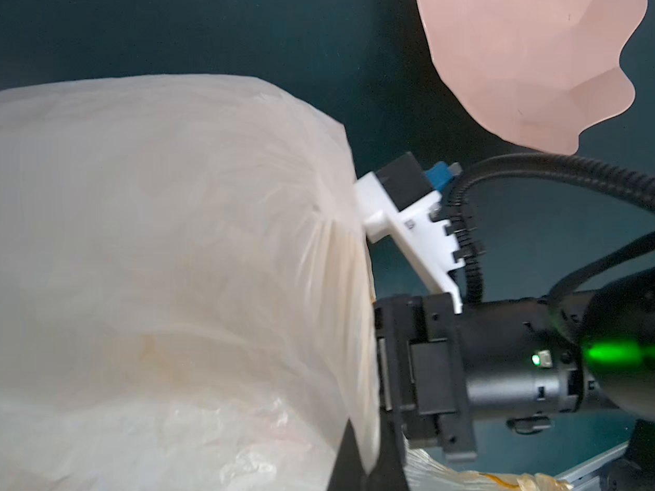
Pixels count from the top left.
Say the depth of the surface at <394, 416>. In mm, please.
about 146 mm
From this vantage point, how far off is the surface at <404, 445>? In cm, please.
about 13.9 cm
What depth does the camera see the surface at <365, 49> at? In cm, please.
about 30.7 cm
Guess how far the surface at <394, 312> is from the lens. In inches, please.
about 6.4 in
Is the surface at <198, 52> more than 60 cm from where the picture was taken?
no
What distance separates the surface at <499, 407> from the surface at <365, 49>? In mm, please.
about 282 mm
